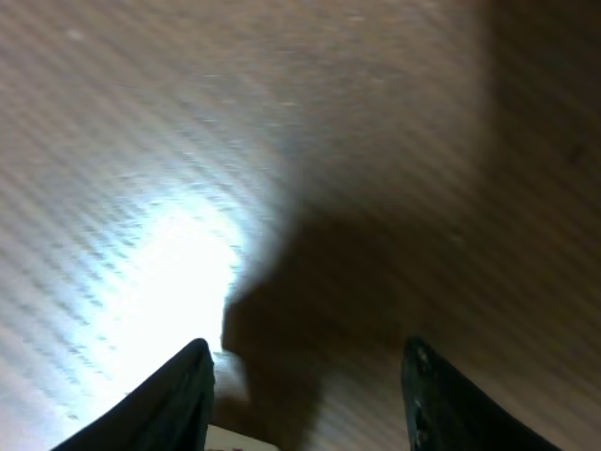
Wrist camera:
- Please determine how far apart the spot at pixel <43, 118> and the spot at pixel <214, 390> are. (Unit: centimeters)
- 8.1 cm
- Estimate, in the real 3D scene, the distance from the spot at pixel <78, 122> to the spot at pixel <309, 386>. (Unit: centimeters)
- 8.8 cm
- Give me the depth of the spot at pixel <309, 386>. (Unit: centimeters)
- 10.6 cm
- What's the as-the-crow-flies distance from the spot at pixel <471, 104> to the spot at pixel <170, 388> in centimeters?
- 8.3 cm
